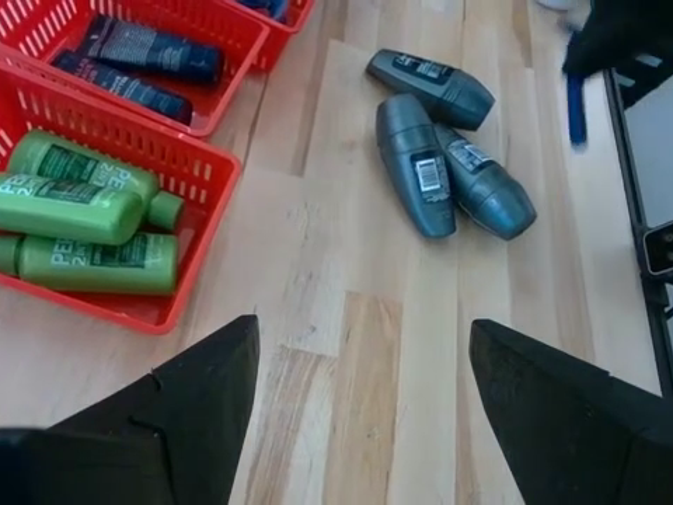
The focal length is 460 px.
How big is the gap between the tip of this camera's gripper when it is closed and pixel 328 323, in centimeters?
20.3

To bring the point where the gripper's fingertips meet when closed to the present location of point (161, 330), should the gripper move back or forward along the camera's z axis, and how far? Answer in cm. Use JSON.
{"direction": "forward", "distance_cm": 10.9}

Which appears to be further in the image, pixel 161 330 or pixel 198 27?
pixel 198 27

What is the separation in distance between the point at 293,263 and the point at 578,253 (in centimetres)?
26.1

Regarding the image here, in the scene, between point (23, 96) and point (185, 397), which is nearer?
point (185, 397)

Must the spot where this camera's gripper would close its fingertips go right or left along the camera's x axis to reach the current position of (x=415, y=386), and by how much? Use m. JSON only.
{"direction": "right", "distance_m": 0.047}

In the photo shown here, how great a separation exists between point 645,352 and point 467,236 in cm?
18.2

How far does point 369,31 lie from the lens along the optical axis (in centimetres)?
44.0

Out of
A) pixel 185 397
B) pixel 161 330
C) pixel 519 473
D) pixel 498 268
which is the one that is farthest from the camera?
pixel 498 268

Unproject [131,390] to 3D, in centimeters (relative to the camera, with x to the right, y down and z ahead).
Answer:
(-3.1, 2.1, 6.7)

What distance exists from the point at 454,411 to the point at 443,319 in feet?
0.215

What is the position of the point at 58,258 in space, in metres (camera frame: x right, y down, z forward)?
(-0.152, 0.003, 0.243)

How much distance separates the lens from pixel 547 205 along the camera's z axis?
42.0 centimetres

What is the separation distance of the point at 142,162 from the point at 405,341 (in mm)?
214

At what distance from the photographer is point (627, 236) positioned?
1.431 ft

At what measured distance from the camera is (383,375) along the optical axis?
1.010 feet

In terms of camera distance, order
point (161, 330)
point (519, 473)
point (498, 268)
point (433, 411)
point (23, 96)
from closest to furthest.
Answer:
1. point (519, 473)
2. point (161, 330)
3. point (23, 96)
4. point (433, 411)
5. point (498, 268)

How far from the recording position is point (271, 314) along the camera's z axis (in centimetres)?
30.0

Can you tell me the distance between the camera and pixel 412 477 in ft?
0.942

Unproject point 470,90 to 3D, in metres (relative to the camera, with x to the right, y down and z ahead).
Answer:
(0.113, -0.137, 0.387)

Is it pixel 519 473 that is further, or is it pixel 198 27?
pixel 198 27

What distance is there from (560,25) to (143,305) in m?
0.561

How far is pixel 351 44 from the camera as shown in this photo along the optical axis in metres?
0.426

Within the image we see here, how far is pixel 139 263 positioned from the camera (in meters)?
0.256

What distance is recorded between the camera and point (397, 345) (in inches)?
12.58

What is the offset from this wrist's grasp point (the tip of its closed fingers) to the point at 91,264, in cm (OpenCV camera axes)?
(-14.3, -1.4, 13.7)

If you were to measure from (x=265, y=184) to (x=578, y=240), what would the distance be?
11.23 inches
